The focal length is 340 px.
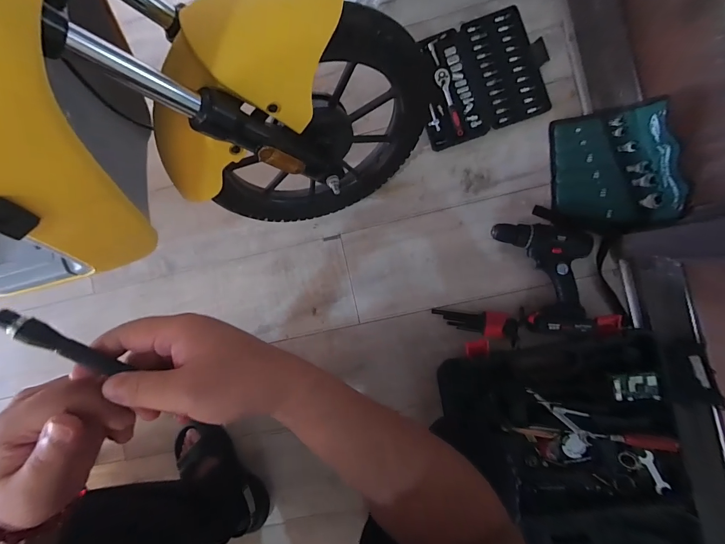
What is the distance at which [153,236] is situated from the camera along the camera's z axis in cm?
49.3

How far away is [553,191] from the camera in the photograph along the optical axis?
2.252 ft

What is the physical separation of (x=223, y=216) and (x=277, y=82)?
0.442 metres

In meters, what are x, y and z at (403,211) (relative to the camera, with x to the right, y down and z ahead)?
(0.087, -0.129, 0.728)

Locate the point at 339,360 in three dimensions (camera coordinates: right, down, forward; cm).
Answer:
(-4.8, 18.6, 71.9)

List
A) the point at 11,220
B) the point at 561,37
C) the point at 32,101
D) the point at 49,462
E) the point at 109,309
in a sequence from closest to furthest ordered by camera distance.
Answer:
the point at 49,462 → the point at 32,101 → the point at 11,220 → the point at 561,37 → the point at 109,309

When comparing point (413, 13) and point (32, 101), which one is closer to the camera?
point (32, 101)

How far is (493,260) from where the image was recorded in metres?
0.699

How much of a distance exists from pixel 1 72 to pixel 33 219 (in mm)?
163

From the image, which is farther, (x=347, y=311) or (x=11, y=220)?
(x=347, y=311)

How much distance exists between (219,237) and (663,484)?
0.995 meters

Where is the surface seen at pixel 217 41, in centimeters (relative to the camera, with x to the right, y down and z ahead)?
(-14.5, -22.9, 34.0)

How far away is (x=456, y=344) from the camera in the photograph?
2.325 feet

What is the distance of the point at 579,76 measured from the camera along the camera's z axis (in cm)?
68.1

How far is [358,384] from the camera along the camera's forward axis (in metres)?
0.709

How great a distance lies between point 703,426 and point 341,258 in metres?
0.704

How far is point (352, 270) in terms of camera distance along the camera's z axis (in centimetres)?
73.7

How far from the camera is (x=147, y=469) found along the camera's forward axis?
760 millimetres

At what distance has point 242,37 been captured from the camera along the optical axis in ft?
1.140

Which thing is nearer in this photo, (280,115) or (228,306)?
(280,115)

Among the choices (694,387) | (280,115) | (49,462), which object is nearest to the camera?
(49,462)

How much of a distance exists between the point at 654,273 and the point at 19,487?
86.2 centimetres

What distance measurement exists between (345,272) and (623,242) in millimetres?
539
